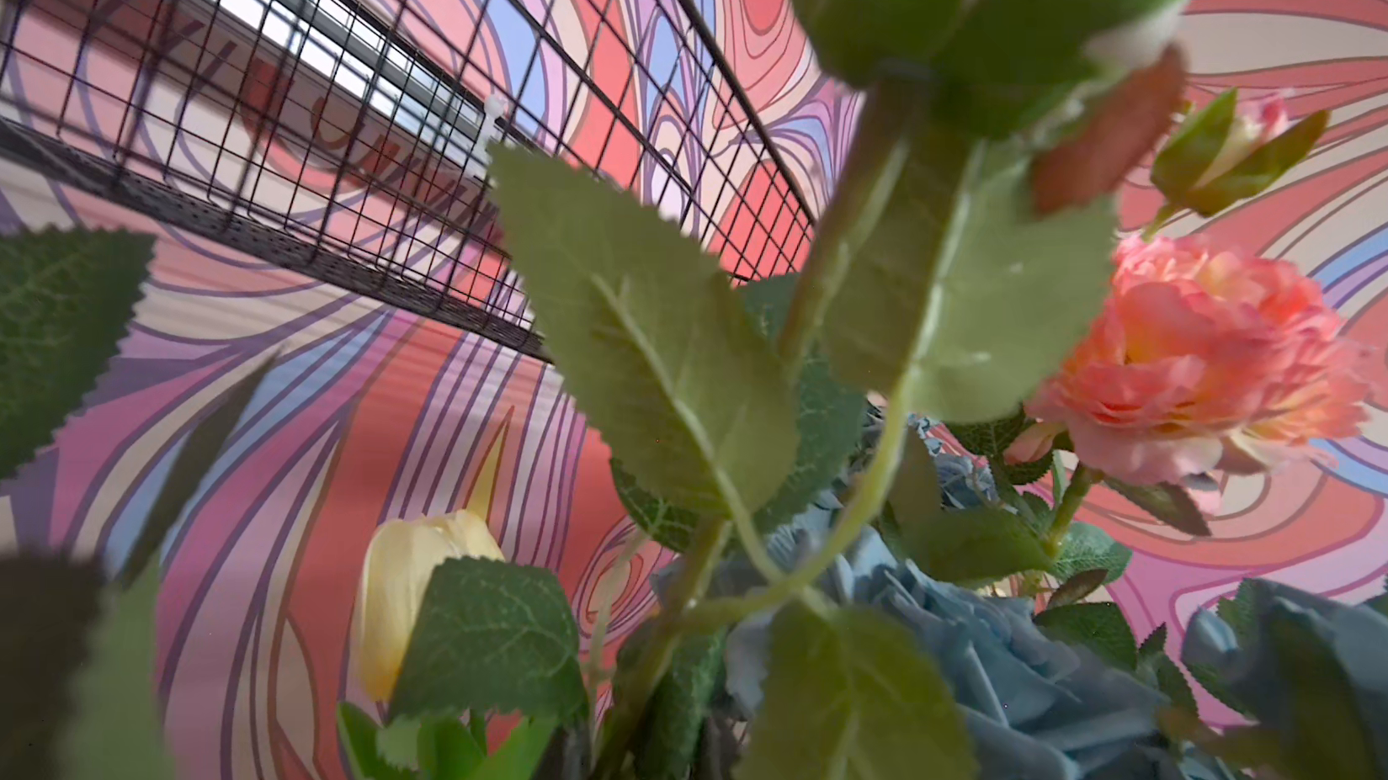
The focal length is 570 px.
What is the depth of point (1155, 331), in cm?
14.9
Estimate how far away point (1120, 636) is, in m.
0.21
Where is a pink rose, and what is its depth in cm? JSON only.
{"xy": [1213, 375], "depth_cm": 14.2}
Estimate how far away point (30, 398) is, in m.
0.07
